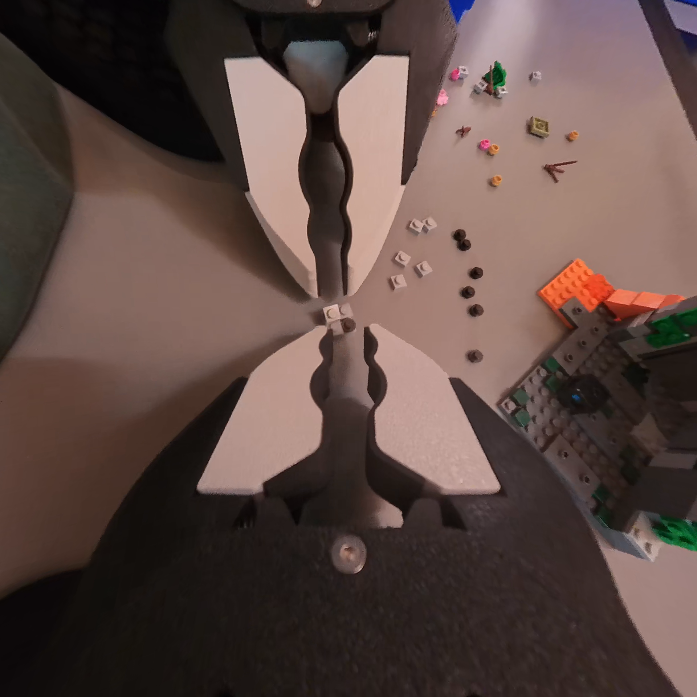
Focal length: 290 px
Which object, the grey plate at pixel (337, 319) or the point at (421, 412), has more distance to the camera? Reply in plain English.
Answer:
Of the grey plate at pixel (337, 319) and the point at (421, 412), the more remote from the camera is the grey plate at pixel (337, 319).
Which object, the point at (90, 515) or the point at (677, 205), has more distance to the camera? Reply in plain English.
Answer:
Of the point at (90, 515) and the point at (677, 205), the more remote from the camera is the point at (677, 205).
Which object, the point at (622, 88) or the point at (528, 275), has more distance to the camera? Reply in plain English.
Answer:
Of the point at (622, 88) and the point at (528, 275), the more remote from the camera is the point at (622, 88).
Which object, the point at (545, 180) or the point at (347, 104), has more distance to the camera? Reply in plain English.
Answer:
Of the point at (545, 180) and the point at (347, 104), the more remote from the camera is the point at (545, 180).
